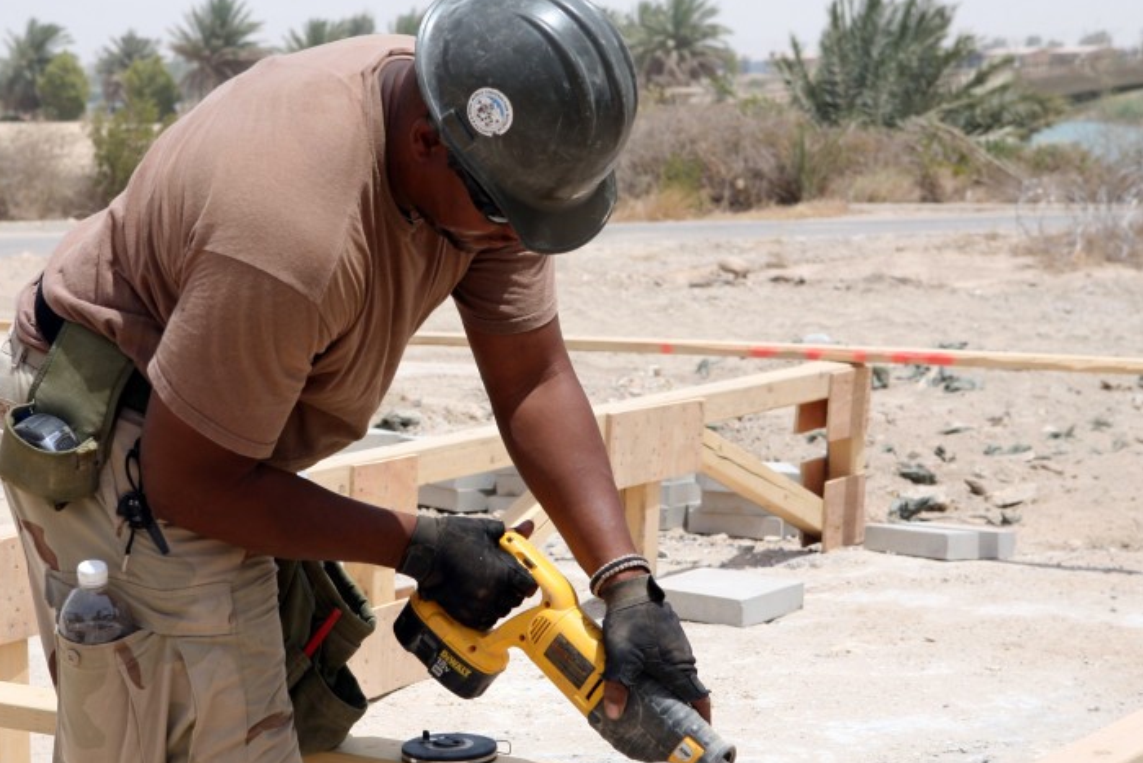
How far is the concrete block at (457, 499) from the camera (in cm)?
800.8
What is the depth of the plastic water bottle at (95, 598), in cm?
221.5
